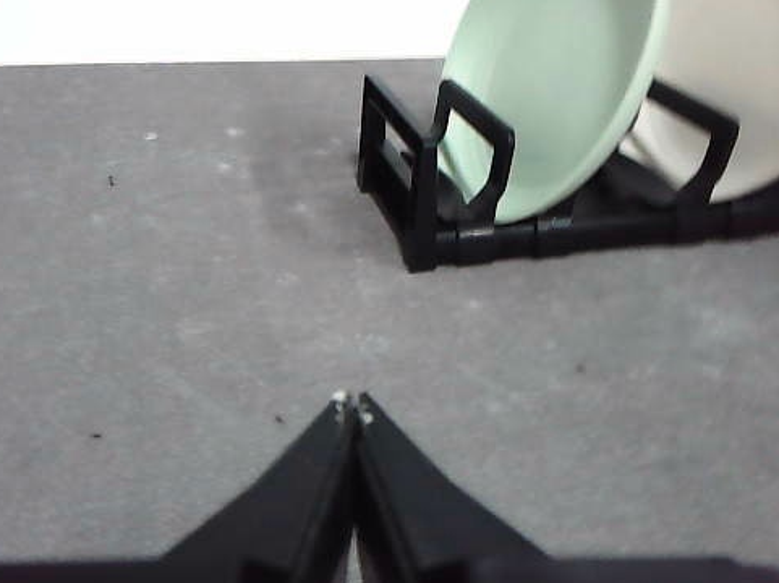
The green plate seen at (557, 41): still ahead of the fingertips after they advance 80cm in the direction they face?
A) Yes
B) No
B
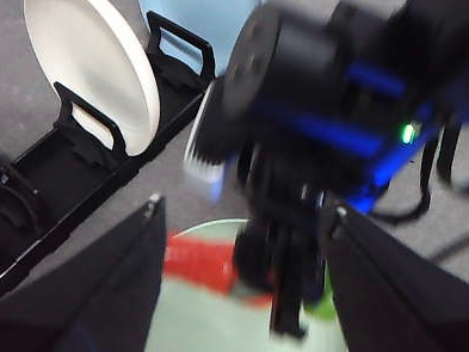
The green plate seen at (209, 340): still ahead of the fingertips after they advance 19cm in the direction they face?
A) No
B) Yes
B
